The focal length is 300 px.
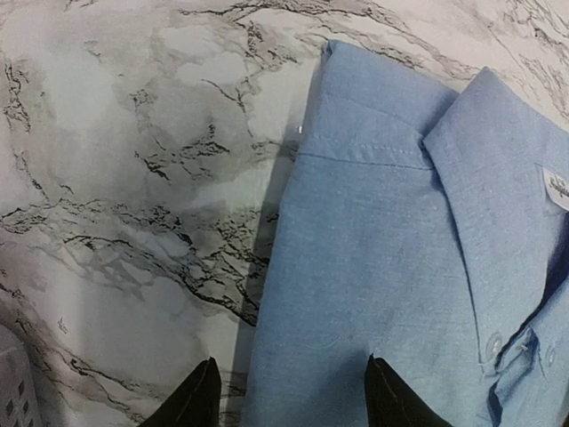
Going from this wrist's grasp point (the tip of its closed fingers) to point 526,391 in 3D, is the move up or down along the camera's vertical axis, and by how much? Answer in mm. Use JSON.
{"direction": "down", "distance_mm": 45}

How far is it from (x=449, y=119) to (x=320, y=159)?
0.054 meters

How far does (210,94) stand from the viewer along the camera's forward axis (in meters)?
0.106

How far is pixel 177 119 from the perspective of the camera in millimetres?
104

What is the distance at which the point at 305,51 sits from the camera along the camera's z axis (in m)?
0.112

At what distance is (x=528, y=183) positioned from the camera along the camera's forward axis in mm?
90

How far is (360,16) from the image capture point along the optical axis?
116 millimetres

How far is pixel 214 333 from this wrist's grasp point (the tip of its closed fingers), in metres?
0.036

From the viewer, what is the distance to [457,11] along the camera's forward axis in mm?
128

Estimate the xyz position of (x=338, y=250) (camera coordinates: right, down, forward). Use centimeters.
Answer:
(1.5, 1.0, 9.5)

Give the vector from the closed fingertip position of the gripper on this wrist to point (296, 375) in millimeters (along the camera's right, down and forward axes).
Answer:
(1, -1, -2)

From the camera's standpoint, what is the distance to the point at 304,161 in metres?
0.093

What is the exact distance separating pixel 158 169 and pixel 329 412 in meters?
0.109

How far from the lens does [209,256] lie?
0.109 m

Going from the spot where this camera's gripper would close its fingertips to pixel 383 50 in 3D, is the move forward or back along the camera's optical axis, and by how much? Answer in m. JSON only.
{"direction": "forward", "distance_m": 0.026}

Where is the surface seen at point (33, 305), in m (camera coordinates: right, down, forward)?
(-0.112, 0.037, 0.094)

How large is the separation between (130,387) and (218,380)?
0.049 m

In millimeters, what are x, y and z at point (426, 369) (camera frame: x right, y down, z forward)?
(51, 56, 95)

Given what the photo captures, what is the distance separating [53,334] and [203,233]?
0.278ft

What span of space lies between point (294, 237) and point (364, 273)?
0.026 m

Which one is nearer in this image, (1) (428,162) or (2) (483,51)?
(1) (428,162)

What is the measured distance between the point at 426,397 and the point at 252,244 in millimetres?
91

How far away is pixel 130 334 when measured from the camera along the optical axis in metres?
0.103

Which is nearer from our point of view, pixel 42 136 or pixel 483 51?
pixel 42 136

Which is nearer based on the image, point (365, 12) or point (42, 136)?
point (42, 136)
